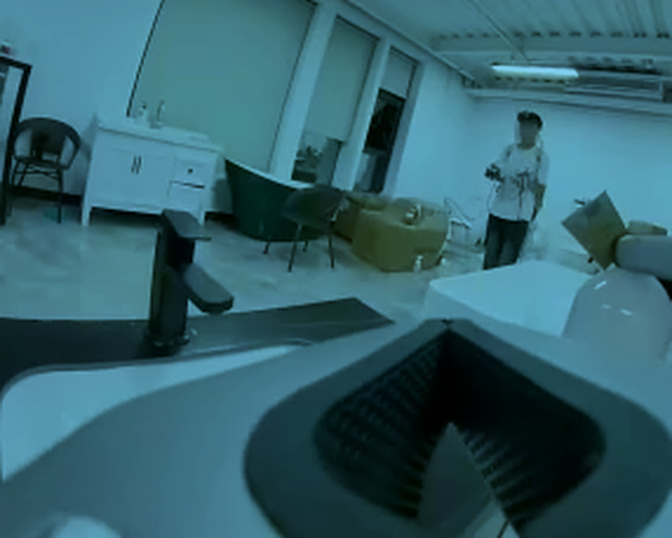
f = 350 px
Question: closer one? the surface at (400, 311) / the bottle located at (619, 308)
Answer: The bottle located at (619, 308).

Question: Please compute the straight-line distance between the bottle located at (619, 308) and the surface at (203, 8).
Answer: 3.63 m.

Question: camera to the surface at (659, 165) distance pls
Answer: 2.92 m.

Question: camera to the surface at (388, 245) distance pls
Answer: 3.19 m.

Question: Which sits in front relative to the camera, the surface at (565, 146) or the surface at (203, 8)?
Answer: The surface at (203, 8).

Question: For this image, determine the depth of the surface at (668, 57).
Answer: 1.81 m.

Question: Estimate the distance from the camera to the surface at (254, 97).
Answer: 3.33 m.

